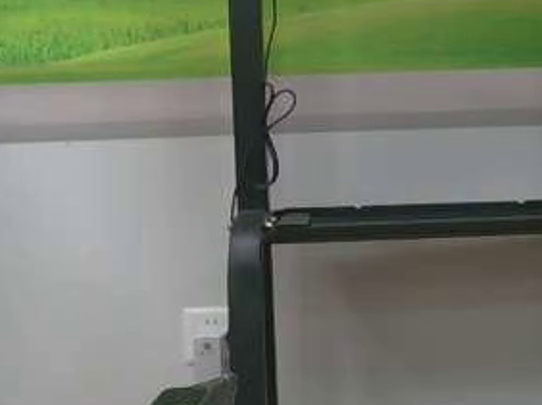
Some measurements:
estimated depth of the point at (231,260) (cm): 88.6
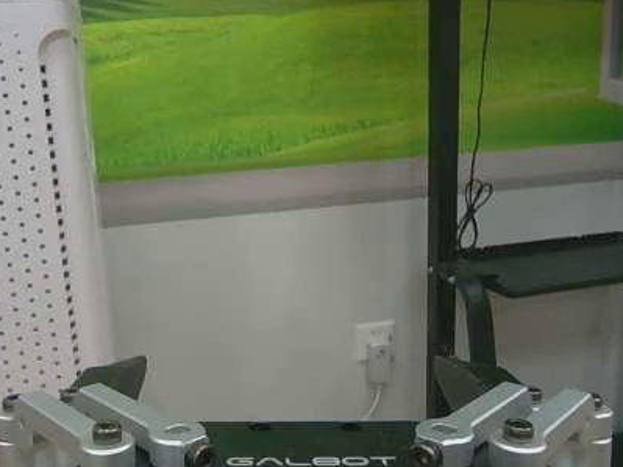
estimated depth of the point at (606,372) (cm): 151.1
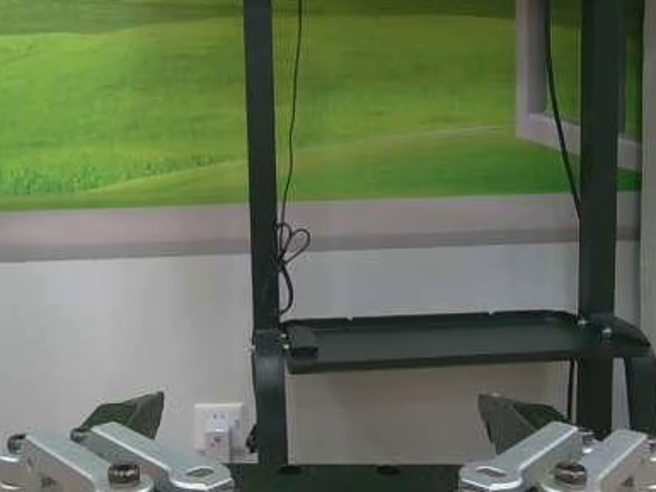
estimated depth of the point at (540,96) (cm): 113.3
